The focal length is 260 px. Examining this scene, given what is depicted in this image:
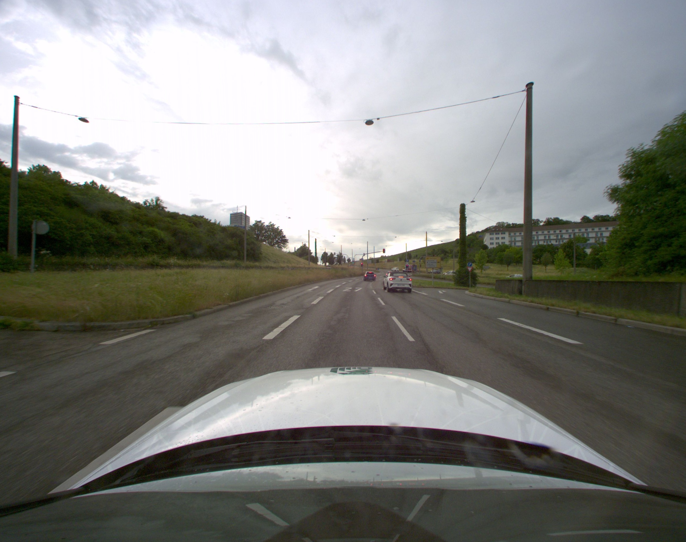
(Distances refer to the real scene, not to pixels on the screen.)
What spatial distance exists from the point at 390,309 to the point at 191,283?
28.0 ft

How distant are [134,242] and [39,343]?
26818 millimetres

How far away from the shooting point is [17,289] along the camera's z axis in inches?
307

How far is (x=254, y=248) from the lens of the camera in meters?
51.4

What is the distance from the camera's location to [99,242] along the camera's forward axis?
23470 millimetres

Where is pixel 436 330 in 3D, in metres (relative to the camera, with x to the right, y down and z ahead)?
(2.34, 1.58, 6.77)

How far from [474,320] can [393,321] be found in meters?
2.56

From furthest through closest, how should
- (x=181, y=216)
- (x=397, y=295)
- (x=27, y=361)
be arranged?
(x=181, y=216)
(x=397, y=295)
(x=27, y=361)

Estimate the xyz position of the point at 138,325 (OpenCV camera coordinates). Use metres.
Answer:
(-5.62, 1.48, 6.88)

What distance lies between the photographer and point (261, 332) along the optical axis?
6488 mm

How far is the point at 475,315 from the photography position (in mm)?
8874

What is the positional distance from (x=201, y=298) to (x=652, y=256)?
648 inches

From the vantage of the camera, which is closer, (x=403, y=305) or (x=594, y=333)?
(x=594, y=333)

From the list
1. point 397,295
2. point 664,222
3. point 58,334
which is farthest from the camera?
point 397,295

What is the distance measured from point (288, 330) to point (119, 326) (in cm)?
440

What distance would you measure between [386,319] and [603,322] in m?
6.73

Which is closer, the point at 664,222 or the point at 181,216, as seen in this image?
the point at 664,222

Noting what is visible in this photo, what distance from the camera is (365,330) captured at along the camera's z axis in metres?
6.68

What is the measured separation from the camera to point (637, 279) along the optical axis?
9.04 meters

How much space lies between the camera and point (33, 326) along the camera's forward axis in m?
6.18

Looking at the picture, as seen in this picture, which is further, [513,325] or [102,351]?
[513,325]

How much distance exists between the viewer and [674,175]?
982 centimetres

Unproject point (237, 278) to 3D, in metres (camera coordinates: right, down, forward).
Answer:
(-6.51, 0.50, 15.10)
